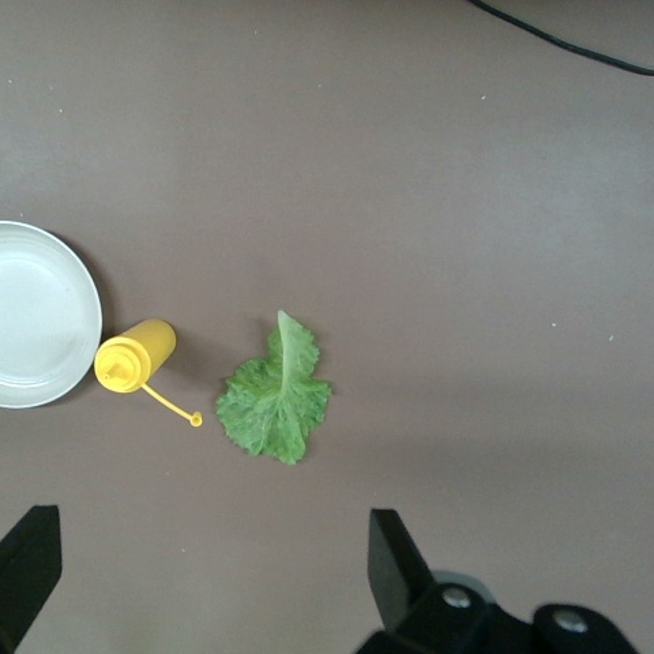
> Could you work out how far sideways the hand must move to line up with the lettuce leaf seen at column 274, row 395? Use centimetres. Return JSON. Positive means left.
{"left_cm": -3.6}
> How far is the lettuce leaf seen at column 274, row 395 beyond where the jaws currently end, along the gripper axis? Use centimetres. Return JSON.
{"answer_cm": 39.2}
